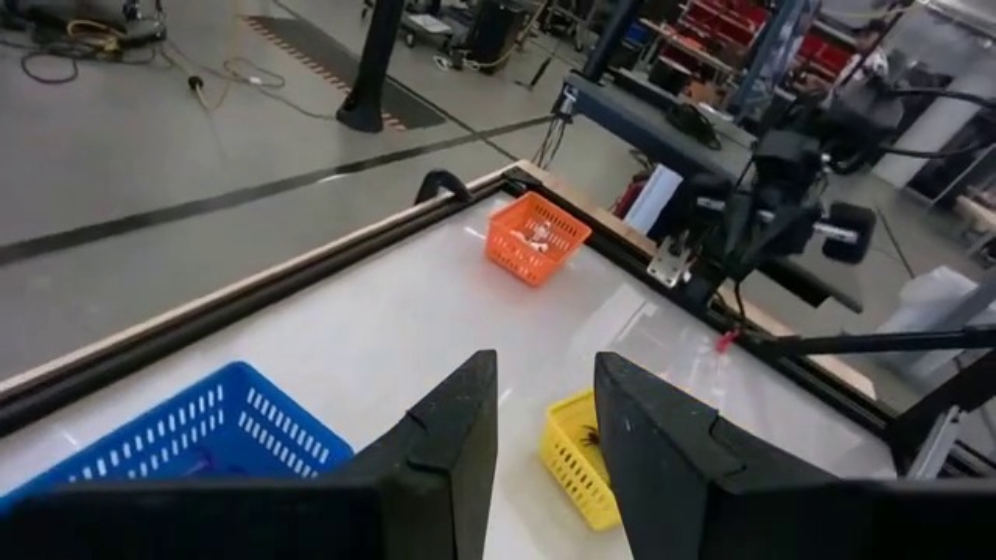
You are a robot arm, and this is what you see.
**the black frame rail @ (78, 378) less than 0.31 metres from the end effector fingertips
Yes or no?**
no

**what correction lines the end effector up with the blue basket @ (229, 430)? horizontal and vertical
I need it in meters. Answer in a sentence.**
In the wrist camera view, aligning the jaws with the blue basket @ (229, 430) takes a move of 0.21 metres left and 0.17 metres down.

**What forward distance along the approach axis separates the fingertips from the blue basket @ (229, 430) in meters? Answer in a sentence.**
The approach-axis offset between the TCP and the blue basket @ (229, 430) is 0.21 metres.

